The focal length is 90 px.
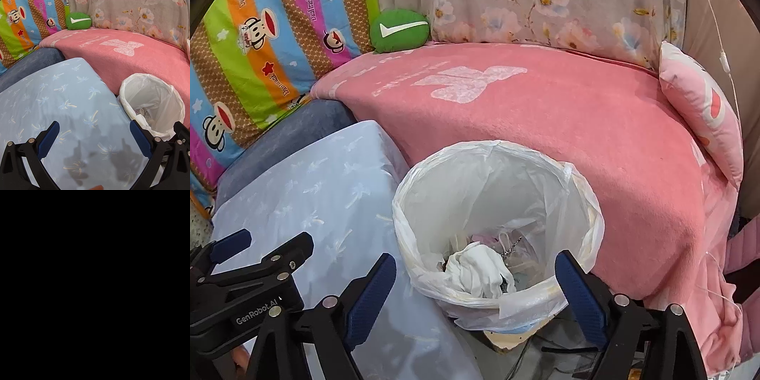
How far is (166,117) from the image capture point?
28.3 centimetres

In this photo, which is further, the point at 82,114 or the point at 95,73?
the point at 95,73

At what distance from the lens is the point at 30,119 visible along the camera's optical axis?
0.756 feet

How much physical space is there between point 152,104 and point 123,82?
0.23 metres

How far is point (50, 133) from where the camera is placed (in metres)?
0.08

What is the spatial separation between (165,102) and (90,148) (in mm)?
344

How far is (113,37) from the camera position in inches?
22.32

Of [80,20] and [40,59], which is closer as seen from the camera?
[40,59]

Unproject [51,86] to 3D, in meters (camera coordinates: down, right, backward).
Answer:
(-0.033, -0.170, -0.322)

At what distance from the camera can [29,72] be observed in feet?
1.72

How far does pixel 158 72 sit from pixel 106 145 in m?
0.32

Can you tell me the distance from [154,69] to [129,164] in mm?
343

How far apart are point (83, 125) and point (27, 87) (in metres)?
0.33

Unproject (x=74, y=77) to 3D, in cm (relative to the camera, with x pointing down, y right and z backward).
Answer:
(-7.1, -8.0, -34.8)

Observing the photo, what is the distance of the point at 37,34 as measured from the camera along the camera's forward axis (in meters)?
0.67

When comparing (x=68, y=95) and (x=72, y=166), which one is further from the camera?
(x=68, y=95)

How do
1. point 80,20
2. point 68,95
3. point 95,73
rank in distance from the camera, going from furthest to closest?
point 80,20
point 95,73
point 68,95

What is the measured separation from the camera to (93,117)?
23.2 centimetres

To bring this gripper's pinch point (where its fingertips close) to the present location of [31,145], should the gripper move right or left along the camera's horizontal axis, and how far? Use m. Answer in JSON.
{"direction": "left", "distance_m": 0.057}

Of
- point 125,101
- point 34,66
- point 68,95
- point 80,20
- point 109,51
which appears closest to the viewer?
point 125,101

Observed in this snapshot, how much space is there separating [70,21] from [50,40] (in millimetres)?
452

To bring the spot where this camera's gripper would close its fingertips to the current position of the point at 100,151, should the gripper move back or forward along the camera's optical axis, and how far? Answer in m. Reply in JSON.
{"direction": "forward", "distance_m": 0.044}

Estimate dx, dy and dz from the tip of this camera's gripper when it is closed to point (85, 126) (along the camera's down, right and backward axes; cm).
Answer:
(4.3, -2.3, -8.6)

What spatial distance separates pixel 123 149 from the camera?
0.17 m

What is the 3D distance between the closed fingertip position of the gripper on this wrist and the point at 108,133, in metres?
0.10

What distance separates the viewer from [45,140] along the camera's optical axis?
0.07 m

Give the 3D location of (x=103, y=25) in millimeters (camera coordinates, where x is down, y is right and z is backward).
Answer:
(-876, 111, -876)
